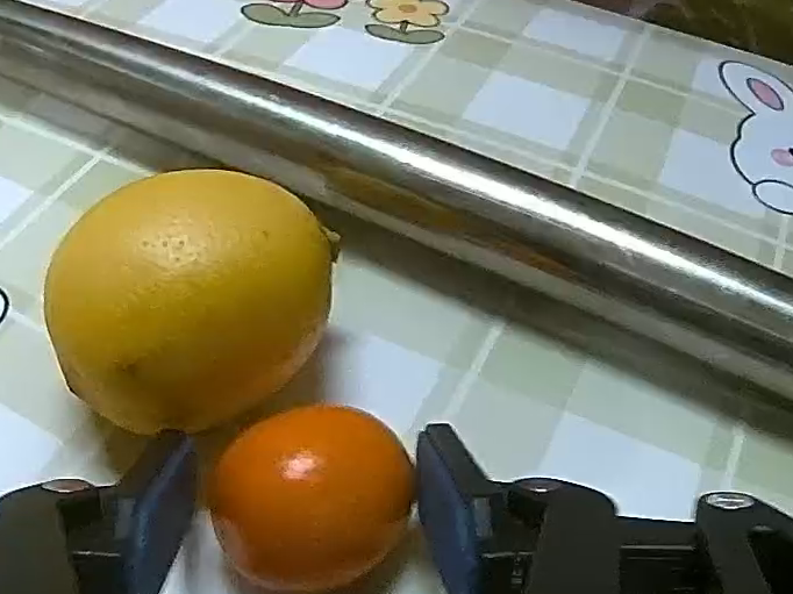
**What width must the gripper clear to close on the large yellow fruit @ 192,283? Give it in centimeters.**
6 cm.

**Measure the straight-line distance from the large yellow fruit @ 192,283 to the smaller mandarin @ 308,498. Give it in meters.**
0.05 m.

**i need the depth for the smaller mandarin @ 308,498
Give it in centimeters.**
14 cm.

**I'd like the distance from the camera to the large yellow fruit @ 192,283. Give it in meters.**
0.16 m.

